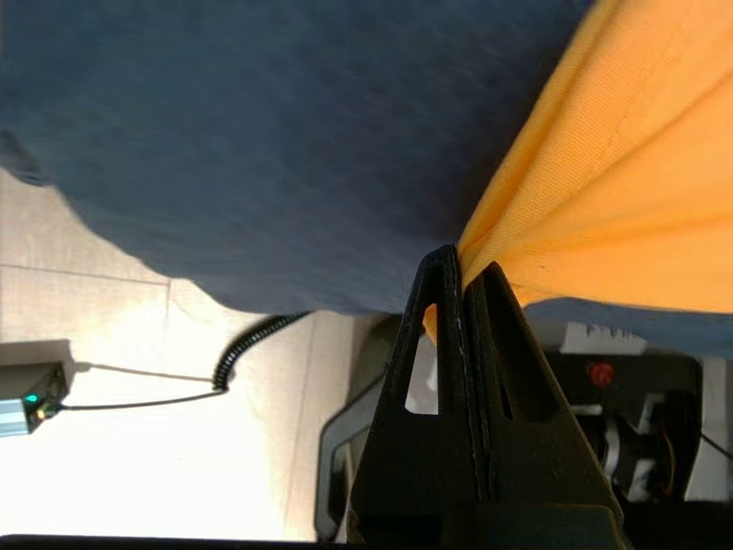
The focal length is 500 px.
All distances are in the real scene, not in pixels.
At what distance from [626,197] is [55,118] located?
0.151 m

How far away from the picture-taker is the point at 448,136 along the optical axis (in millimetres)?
129

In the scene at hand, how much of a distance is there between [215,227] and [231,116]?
43 mm

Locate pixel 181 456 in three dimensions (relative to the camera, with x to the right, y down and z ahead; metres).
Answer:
(-0.272, 0.269, 0.760)

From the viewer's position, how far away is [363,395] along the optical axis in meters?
0.533

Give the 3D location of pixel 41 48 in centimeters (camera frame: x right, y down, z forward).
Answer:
(-7.7, -5.4, 12.6)

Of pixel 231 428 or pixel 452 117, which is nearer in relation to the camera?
pixel 452 117

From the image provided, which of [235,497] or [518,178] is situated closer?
[518,178]

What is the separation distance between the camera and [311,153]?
0.135 m

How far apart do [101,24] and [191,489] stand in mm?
788

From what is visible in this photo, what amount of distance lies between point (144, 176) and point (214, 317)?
58.5 cm

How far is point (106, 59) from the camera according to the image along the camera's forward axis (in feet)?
0.407

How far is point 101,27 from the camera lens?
11.9cm

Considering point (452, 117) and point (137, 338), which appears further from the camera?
point (137, 338)

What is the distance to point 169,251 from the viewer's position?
18.8 centimetres

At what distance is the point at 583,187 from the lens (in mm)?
121

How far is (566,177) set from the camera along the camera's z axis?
0.383ft
